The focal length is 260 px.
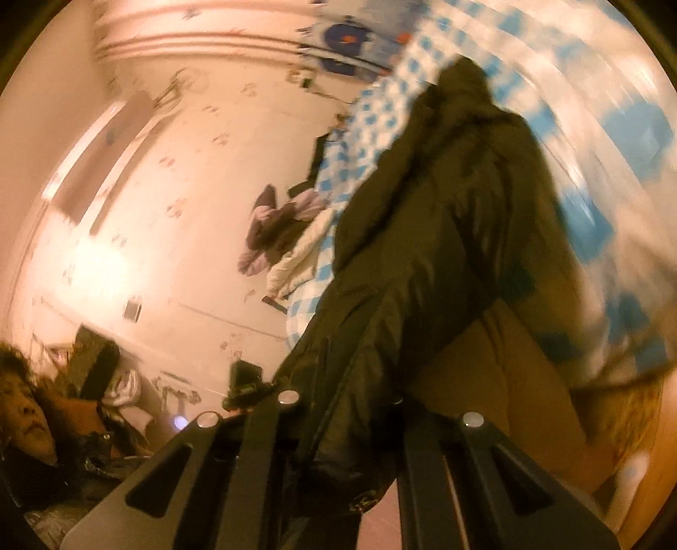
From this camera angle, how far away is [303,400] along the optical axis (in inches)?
3.42

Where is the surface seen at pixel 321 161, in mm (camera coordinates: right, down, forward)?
(-79, -586, 1163)

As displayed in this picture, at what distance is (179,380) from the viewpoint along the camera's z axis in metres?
0.90

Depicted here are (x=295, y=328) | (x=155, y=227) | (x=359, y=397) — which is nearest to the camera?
(x=359, y=397)

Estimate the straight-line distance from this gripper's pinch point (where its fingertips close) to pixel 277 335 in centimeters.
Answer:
100.5

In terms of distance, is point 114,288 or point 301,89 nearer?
point 114,288

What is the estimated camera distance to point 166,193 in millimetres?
1136

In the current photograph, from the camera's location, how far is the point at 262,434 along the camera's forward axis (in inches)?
2.66

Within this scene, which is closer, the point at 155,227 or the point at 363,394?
the point at 363,394

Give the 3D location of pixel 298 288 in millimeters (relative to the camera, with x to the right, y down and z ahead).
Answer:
(-143, 18, 925)

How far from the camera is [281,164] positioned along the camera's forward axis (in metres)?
1.36

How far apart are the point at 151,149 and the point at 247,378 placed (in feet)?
5.17

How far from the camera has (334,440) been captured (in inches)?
2.89

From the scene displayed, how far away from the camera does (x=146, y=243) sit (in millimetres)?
1035

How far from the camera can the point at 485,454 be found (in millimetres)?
53

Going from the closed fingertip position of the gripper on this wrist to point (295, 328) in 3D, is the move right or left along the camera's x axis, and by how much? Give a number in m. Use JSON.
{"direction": "left", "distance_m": 0.138}

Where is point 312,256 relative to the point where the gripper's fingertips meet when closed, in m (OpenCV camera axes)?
(-0.091, -0.128, 0.762)

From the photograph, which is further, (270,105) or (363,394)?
(270,105)

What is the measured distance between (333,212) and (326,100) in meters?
1.01

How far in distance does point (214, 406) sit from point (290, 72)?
1.82m

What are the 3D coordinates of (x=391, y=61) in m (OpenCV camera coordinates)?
(0.257, -1.080, 0.914)

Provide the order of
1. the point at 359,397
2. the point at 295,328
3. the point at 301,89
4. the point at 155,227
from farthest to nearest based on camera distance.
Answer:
the point at 301,89
the point at 155,227
the point at 295,328
the point at 359,397

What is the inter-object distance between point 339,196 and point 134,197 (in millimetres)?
1156

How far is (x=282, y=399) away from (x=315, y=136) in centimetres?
171.2

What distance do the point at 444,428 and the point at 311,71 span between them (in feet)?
5.60

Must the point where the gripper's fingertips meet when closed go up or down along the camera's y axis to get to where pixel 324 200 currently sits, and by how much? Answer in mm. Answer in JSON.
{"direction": "up", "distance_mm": 356}

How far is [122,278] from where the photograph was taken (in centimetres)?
95.2
